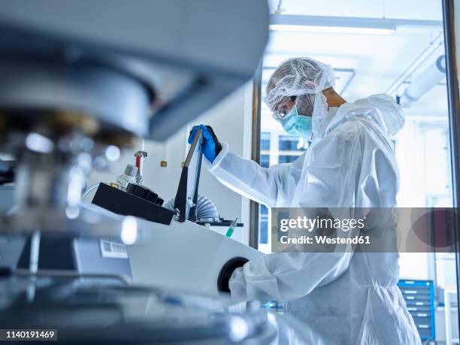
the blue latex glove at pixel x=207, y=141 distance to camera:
2.66 meters.
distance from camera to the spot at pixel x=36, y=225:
1.31 meters.
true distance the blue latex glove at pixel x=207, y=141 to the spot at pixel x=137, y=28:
1.41 meters.
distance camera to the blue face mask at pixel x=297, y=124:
2.72 meters.
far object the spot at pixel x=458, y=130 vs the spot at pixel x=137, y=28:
The spot at pixel x=458, y=130.
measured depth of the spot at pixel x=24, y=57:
1.26 meters.
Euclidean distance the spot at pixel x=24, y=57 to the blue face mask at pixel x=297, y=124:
1.62 meters.
